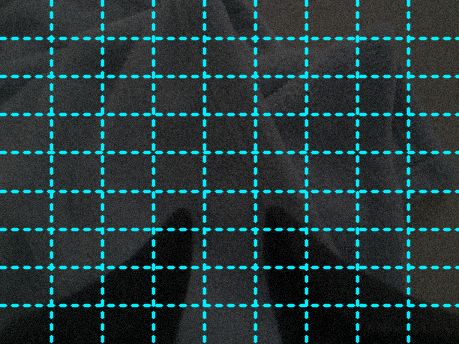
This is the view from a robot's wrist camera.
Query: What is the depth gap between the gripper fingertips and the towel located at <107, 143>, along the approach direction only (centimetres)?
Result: 9.4 centimetres
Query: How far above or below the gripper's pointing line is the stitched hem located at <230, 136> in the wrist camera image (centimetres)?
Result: up: 1.1 centimetres
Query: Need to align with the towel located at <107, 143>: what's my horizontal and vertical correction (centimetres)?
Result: left: 7.2 centimetres, up: 0.6 centimetres
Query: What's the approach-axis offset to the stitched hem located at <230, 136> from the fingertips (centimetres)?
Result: 9.5 centimetres
